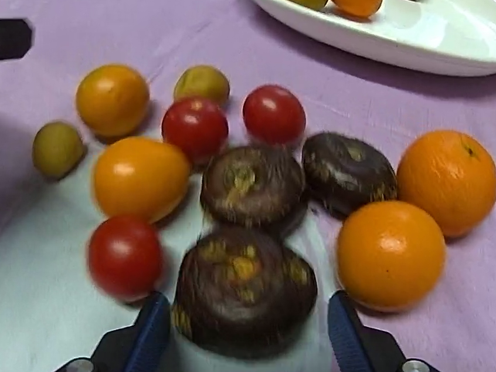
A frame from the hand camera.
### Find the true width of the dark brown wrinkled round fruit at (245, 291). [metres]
Approximately 0.044 m.

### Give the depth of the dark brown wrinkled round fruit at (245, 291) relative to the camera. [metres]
It's about 0.105 m away.

